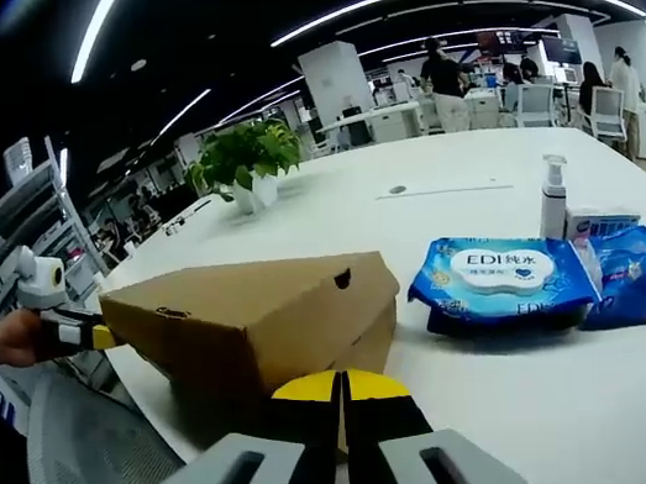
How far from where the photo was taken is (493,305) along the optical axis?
171mm

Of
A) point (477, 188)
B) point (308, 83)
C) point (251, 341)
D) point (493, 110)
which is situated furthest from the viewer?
point (308, 83)

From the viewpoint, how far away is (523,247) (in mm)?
213

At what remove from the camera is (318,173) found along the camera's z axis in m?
0.942

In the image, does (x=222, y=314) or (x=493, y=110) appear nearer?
(x=222, y=314)

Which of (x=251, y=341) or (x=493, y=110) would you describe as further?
(x=493, y=110)

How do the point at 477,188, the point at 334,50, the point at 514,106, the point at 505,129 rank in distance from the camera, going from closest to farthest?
the point at 477,188 → the point at 505,129 → the point at 514,106 → the point at 334,50

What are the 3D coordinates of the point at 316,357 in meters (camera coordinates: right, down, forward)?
(-0.004, 0.056, 0.119)

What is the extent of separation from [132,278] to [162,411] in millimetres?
823

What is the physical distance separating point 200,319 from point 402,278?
0.253 meters

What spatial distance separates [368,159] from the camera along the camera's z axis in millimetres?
862

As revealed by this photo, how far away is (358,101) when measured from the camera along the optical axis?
4.855 metres

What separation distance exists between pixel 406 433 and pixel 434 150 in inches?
32.50

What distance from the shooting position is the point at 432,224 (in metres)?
0.384

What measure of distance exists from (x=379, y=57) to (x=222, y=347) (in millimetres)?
7062

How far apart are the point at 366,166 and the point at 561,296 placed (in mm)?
726

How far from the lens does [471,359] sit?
0.593ft

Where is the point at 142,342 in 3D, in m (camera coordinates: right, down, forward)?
(-0.136, 0.072, 0.149)

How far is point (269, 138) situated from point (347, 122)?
302.5 cm

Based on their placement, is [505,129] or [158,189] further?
[158,189]

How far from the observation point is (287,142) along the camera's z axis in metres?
0.737

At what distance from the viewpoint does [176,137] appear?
5358 mm

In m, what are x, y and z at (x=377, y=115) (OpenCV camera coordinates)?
(0.633, -1.549, 2.854)
